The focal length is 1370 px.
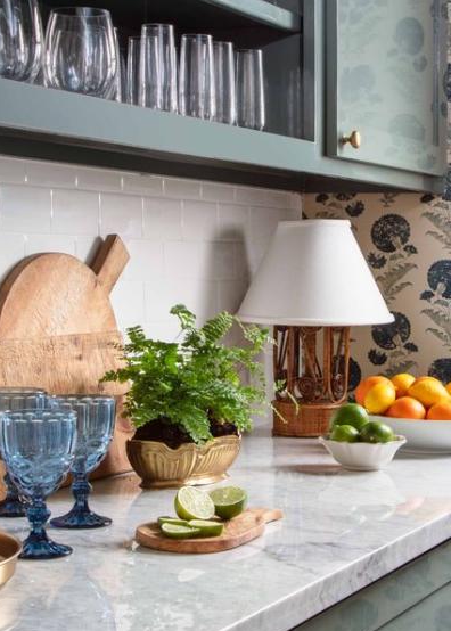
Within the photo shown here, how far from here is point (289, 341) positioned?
3.00m

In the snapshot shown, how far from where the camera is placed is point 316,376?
9.74ft

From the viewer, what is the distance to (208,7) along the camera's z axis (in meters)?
2.27

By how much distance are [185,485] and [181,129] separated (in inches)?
21.3

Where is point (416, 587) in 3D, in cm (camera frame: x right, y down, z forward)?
(27, 38, 194)

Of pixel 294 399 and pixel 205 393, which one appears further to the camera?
pixel 294 399

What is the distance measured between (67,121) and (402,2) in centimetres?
130

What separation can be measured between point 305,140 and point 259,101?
118mm

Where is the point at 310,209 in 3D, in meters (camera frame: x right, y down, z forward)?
(0.21, -0.26, 3.35)

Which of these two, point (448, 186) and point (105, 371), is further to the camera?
point (448, 186)

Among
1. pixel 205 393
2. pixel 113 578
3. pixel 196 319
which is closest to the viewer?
pixel 113 578

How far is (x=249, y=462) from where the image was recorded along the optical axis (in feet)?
8.27

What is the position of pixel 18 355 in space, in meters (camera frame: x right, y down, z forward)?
(-0.32, 0.06, 2.13)

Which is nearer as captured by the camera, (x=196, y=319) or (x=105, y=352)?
(x=105, y=352)

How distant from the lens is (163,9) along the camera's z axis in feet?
7.37

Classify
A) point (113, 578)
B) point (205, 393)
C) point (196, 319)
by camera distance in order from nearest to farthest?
point (113, 578), point (205, 393), point (196, 319)

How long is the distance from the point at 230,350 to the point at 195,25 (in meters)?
0.59

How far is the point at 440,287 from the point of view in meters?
3.24

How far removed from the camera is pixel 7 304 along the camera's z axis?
7.03 ft

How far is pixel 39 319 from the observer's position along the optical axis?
222 cm

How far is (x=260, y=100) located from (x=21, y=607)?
121cm

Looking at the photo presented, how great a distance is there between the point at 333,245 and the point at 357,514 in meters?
0.94

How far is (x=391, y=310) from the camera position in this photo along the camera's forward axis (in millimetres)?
3287
